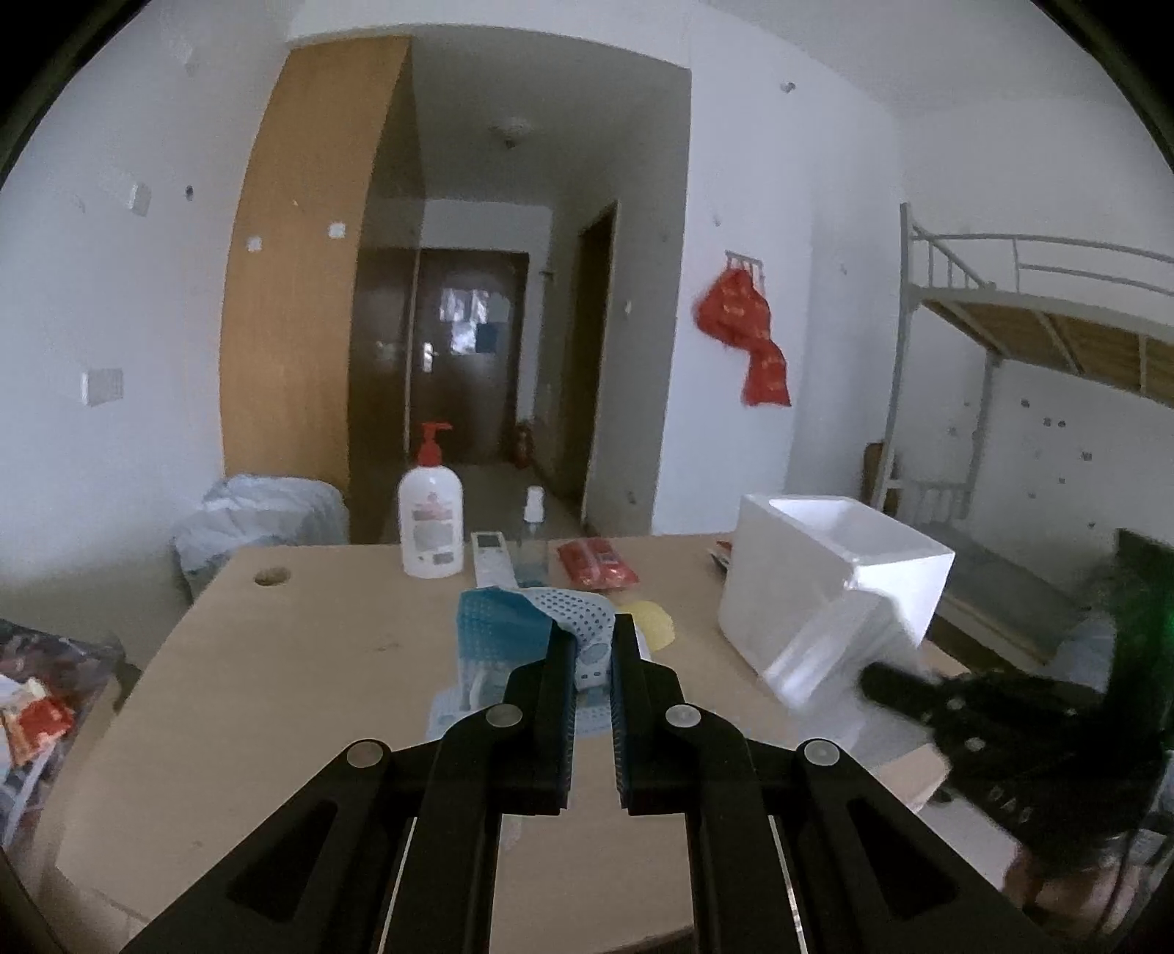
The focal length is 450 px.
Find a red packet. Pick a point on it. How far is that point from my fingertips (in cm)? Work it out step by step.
Where the fingertips would meet: pixel (589, 628), depth ≈ 13.1 cm
Red packet: pixel (596, 563), depth ≈ 56.7 cm
Ahead = object depth − fingertip depth = 56.7 − 13.1 = 43.6 cm
Right of the fingertips ≈ 0.9 cm
Down from the fingertips ≈ 3.2 cm
Distance = √(ahead² + right² + down²) = √(43.6² + 0.9² + 3.2²) = 43.7 cm
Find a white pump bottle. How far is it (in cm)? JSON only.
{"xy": [431, 525], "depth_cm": 53.2}
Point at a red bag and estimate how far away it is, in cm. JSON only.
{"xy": [749, 331], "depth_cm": 165.8}
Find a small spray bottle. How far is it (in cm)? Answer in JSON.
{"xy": [534, 529], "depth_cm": 54.5}
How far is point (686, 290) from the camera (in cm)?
165.4
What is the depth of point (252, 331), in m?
1.275
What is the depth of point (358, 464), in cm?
176.8
